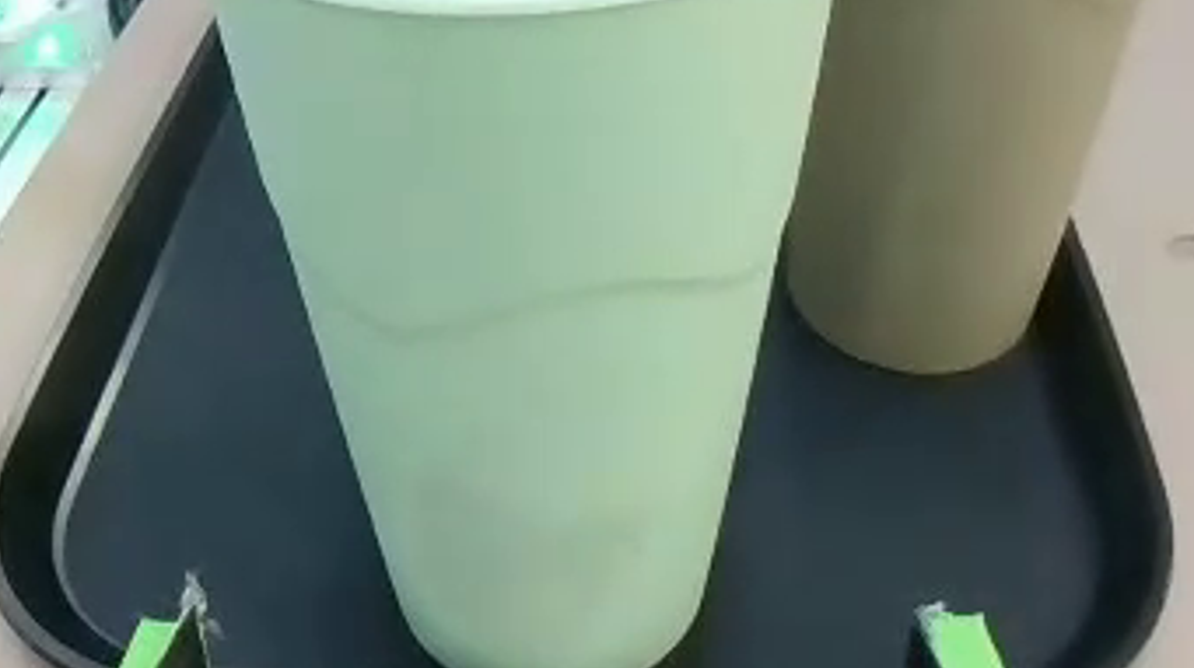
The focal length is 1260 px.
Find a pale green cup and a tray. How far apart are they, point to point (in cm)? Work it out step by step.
Pale green cup: pixel (579, 229), depth ≈ 14.9 cm
Tray: pixel (176, 456), depth ≈ 29.0 cm
Offset in the image plane ≈ 10.1 cm
Depth offset = 29.0 - 14.9 = 14.1 cm
Total distance = √(offset in the image plane² + depth offset²) = √(10.1² + 14.1²) = 17.3 cm
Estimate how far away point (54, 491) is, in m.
0.28
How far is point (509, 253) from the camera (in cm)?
15.1
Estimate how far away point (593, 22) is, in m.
0.13
